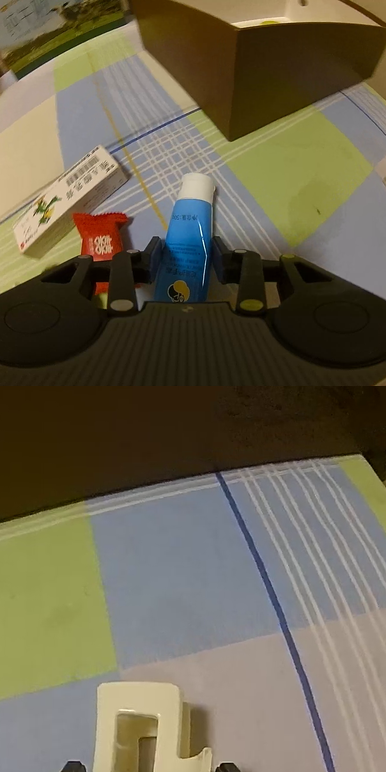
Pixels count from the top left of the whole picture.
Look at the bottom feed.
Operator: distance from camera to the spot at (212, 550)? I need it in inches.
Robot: 9.4 inches.
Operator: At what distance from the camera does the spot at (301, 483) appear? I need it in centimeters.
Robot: 26.6 centimeters.
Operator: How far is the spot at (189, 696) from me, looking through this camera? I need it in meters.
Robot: 0.194 meters.
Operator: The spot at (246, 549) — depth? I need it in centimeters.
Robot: 23.9 centimeters.
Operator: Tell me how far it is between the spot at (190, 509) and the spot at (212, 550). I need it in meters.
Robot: 0.031 meters.
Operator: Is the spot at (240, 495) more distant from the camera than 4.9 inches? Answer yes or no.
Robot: Yes.
